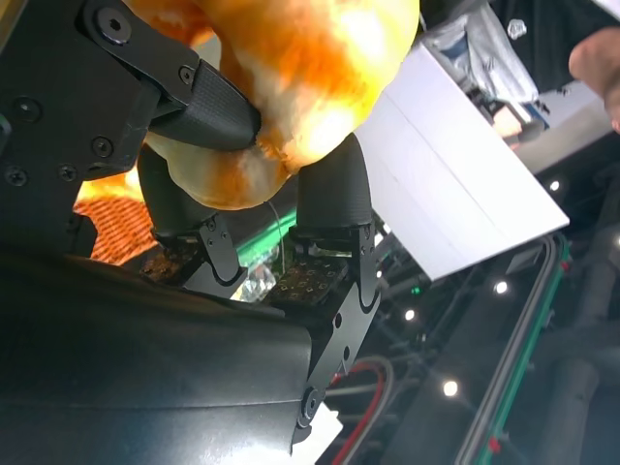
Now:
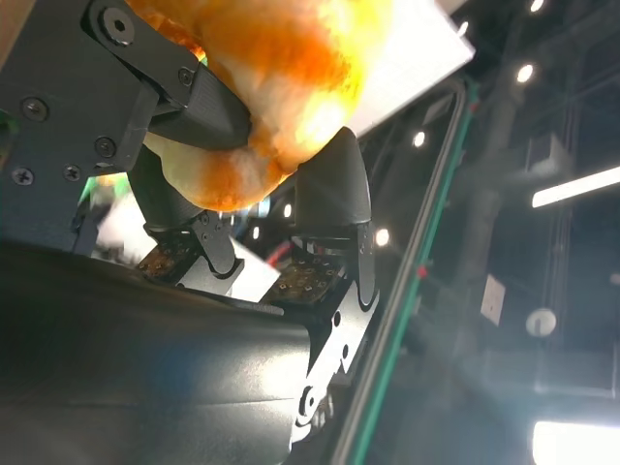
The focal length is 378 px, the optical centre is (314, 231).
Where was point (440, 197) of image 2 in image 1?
[522, 357]
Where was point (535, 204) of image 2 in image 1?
out of view
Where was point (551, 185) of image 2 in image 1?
out of view
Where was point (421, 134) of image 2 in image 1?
[504, 281]
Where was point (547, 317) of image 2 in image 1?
out of view
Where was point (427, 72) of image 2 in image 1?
[517, 229]
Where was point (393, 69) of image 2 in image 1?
[481, 221]
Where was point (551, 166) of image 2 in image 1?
out of view
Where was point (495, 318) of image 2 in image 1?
out of view
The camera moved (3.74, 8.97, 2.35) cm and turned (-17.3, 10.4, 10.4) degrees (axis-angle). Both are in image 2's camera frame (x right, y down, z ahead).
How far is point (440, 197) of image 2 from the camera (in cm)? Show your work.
In image 1: (522, 357)
Lens distortion: small
With the camera's turn undone = (522, 357) rotated by (17.3, -10.4, -10.4) degrees = (441, 205)
Shift in y = 205 − 197 = 8 px, too small to triangulate
Depth ≈ 357.1 cm
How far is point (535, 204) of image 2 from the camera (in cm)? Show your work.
In image 1: out of view, so can't triangulate
Depth ≈ 296.7 cm
